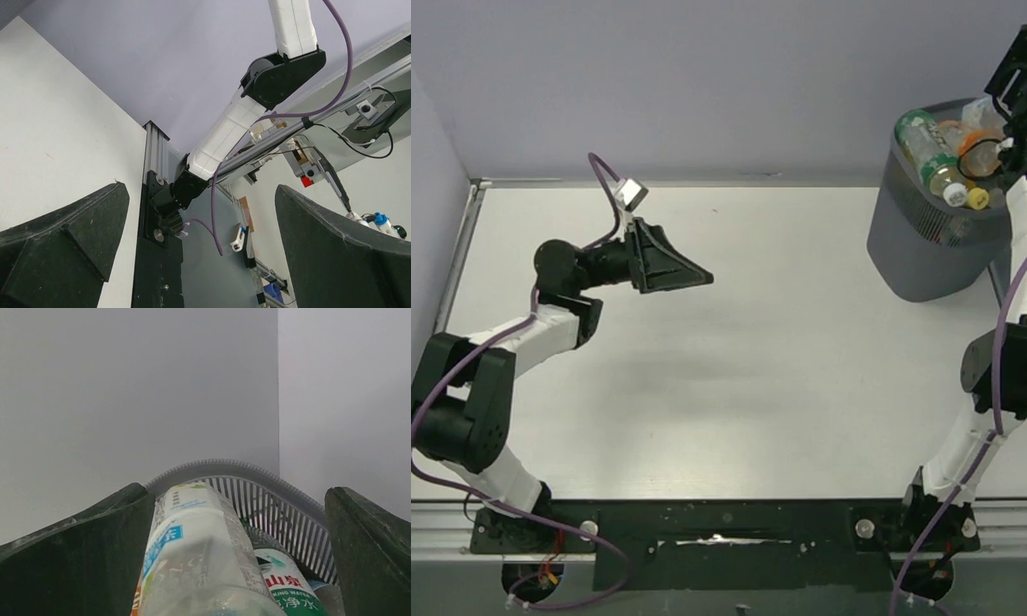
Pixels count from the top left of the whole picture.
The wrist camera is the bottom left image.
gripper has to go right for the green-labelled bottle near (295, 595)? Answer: Yes
